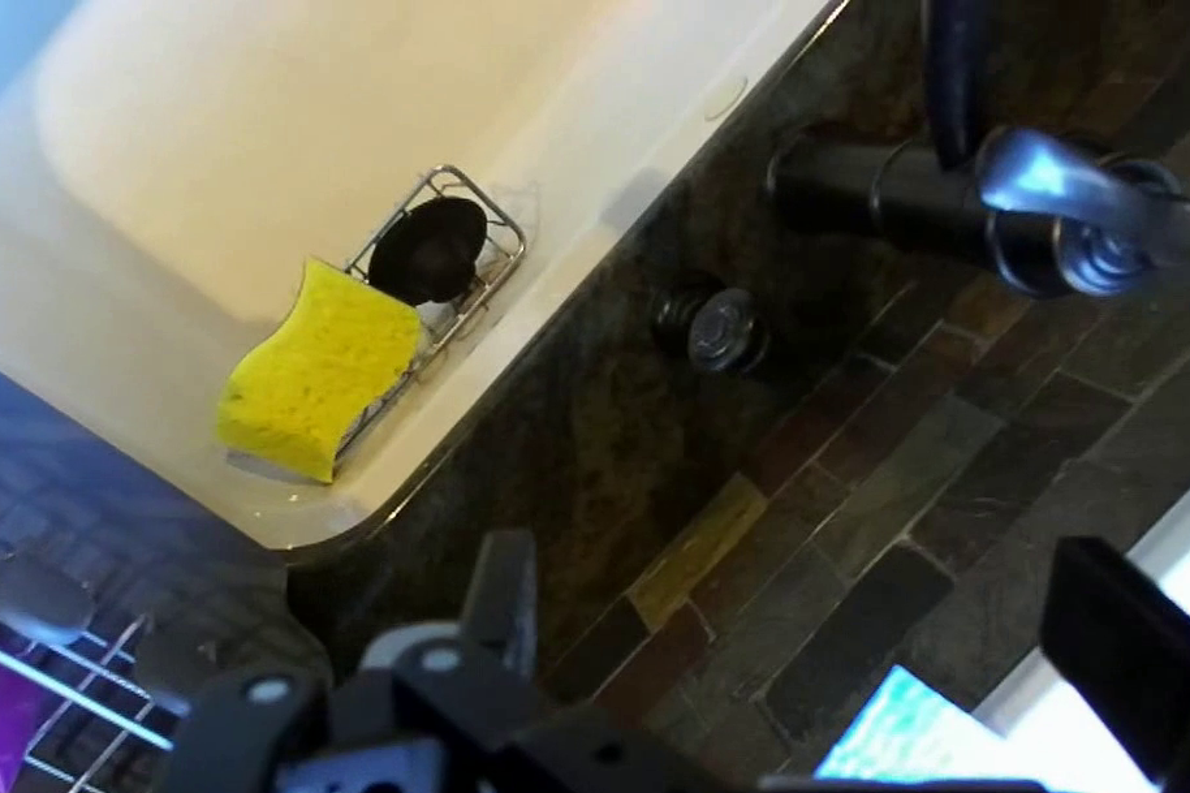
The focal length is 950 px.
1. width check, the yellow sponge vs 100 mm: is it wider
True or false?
false
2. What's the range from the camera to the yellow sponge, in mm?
539 mm
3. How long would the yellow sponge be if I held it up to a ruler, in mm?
115 mm
